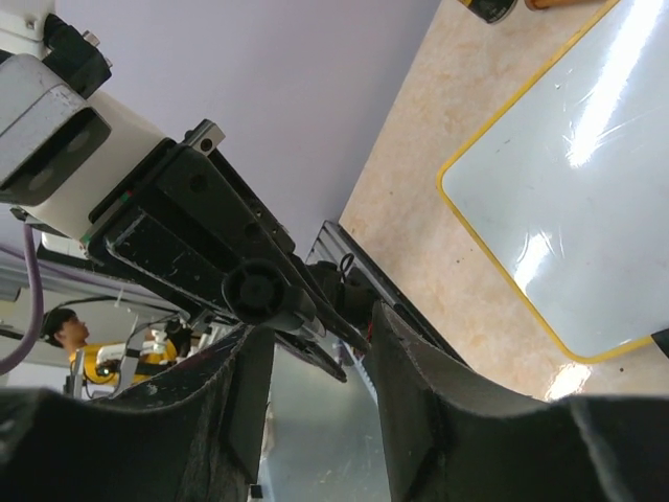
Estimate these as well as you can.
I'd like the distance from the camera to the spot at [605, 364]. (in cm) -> 34.6cm
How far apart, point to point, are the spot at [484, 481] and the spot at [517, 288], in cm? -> 34.1cm
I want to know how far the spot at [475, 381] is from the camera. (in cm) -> 8.7cm
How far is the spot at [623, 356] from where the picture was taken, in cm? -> 33.6cm
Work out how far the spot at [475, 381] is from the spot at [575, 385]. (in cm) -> 34.6cm
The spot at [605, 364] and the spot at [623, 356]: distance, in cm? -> 1.6cm
